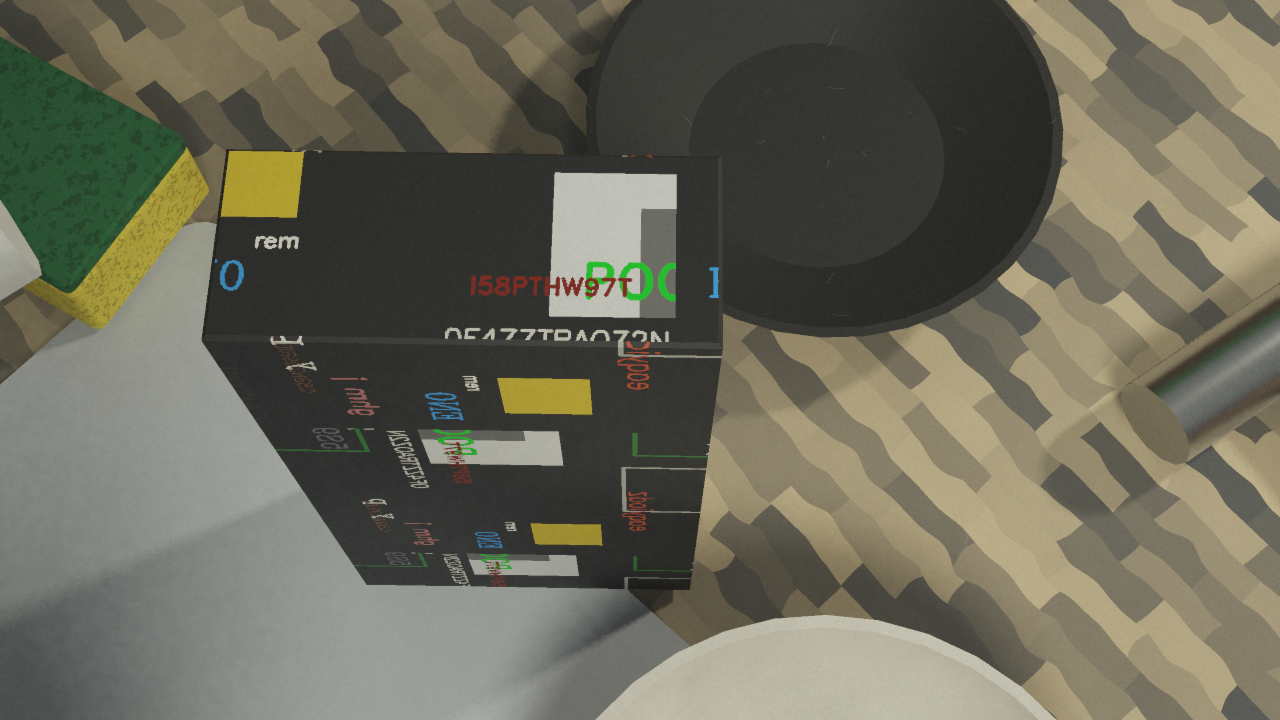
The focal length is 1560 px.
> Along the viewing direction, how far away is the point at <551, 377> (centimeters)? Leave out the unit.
27.9
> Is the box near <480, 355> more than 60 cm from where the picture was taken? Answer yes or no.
no
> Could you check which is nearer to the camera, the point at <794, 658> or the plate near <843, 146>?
point at <794, 658>
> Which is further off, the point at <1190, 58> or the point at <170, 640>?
point at <1190, 58>
